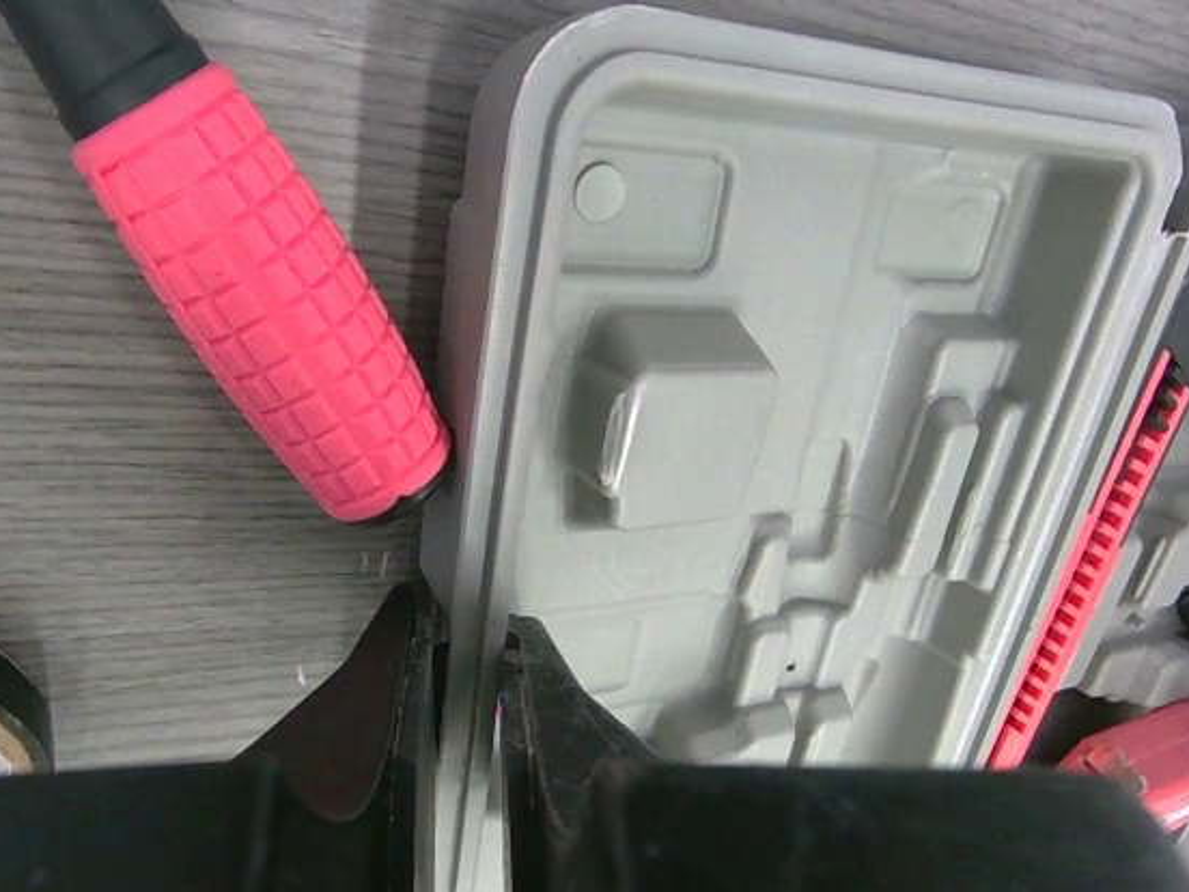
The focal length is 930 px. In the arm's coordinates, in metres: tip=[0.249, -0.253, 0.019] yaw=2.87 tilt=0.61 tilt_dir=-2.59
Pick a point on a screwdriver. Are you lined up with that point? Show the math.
Screwdriver: pixel (207, 199)
Going straight down, the gripper lands at: (466, 628)
Offset right in the image ≈ -0.035 m
Offset up in the image ≈ 0.069 m
Image right, in the arm's axes = (cos(yaw), sin(yaw)) = (cos(2.87), sin(2.87)) = (-0.963, 0.268)
Image up, in the arm's axes = (-sin(yaw), cos(yaw)) = (-0.268, -0.963)
Move = offset right × image right + offset up × image up = -0.035 × (-0.963, 0.268) + 0.069 × (-0.268, -0.963) = (0.015, -0.076) m
New position = tip + move = (0.249, -0.253) + (0.015, -0.076) = (0.264, -0.329) m
Length of the move = √(0.015² + (-0.076)²) = 0.077 m
Lined up (within 0.02 m)? 0.077 ≥ 0.02, so no
